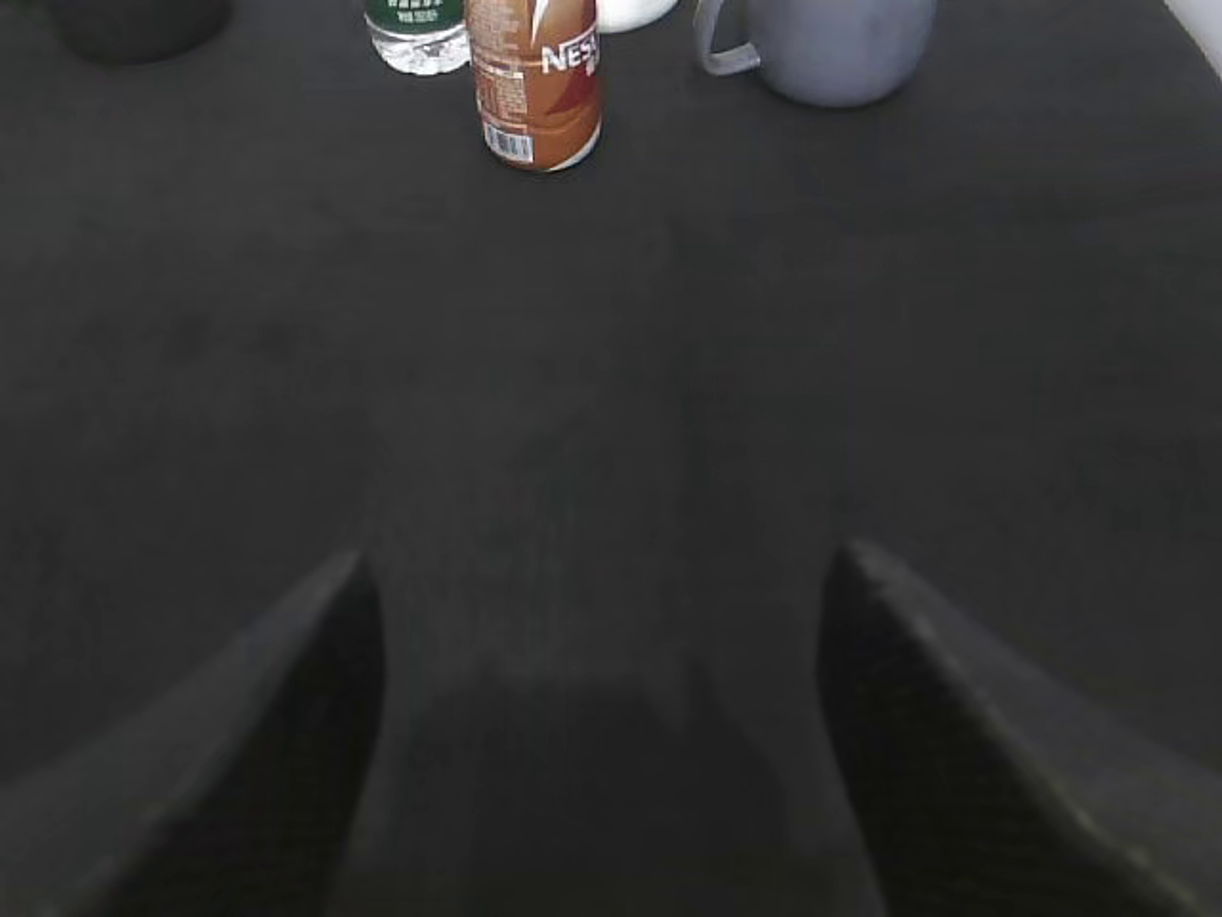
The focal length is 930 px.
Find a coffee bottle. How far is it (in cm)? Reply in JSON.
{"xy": [537, 81], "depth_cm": 33.8}
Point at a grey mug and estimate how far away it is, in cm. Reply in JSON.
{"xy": [825, 42], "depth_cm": 37.5}
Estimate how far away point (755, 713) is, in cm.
24.2
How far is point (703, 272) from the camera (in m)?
0.340
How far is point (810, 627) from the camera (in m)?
0.255
